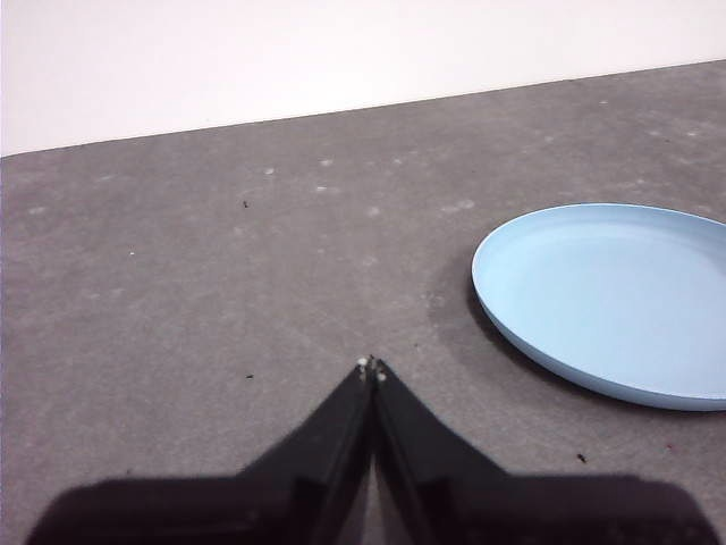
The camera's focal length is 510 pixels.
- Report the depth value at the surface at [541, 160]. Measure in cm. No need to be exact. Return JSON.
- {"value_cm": 54}
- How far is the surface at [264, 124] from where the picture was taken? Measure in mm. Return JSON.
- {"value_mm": 713}
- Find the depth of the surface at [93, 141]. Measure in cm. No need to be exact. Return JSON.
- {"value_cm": 69}
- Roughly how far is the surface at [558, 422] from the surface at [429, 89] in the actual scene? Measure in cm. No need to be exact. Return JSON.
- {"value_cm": 61}
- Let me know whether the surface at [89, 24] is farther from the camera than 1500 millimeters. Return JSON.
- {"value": false}
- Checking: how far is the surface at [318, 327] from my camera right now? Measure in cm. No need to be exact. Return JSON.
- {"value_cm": 33}
